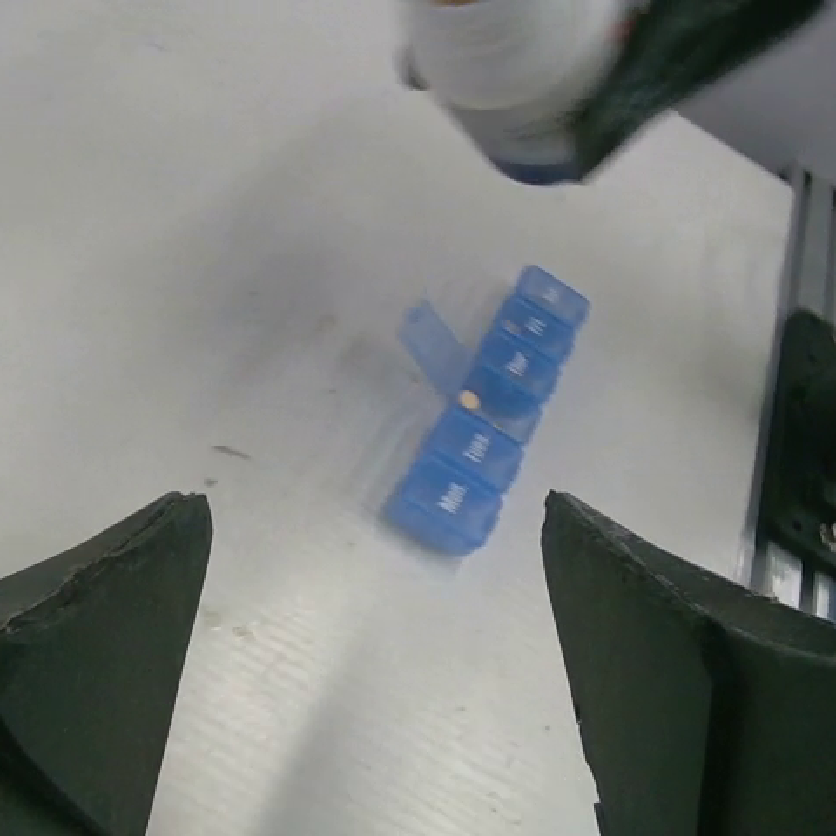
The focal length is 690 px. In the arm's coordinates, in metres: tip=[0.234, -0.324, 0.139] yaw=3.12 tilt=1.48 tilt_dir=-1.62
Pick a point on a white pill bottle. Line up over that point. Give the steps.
White pill bottle: at (507, 65)
Where the gripper would land: (267, 652)
Error right in the image ≈ 0.008 m
Error up in the image ≈ 0.077 m
Image right, in the arm's axes = (cos(yaw), sin(yaw)) = (cos(3.12), sin(3.12)) = (-1.000, 0.022)
Image up, in the arm's axes = (-sin(yaw), cos(yaw)) = (-0.022, -1.000)
Move = error right × image right + error up × image up = 0.008 × (-1.000, 0.022) + 0.077 × (-0.022, -1.000) = (-0.010, -0.077) m
Target = tip + move = (0.234, -0.324) + (-0.010, -0.077) = (0.224, -0.401) m
Distance to move = √((-0.010)² + (-0.077)²) = 0.078 m
Already lined up (within 0.02 m)? 0.078 ≥ 0.02, so no
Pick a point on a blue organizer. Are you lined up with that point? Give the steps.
Blue organizer: at (446, 504)
Where the gripper would land: (267, 652)
Error right in the image ≈ 0.062 m
Error up in the image ≈ 0.058 m
Image right, in the arm's axes = (cos(yaw), sin(yaw)) = (cos(3.12), sin(3.12)) = (-1.000, 0.022)
Image up, in the arm's axes = (-sin(yaw), cos(yaw)) = (-0.022, -1.000)
Move = error right × image right + error up × image up = 0.062 × (-1.000, 0.022) + 0.058 × (-0.022, -1.000) = (-0.063, -0.057) m
Target = tip + move = (0.234, -0.324) + (-0.063, -0.057) = (0.171, -0.381) m
Distance to move = √((-0.063)² + (-0.057)²) = 0.085 m
Lined up (within 0.02 m)? 0.085 ≥ 0.02, so no
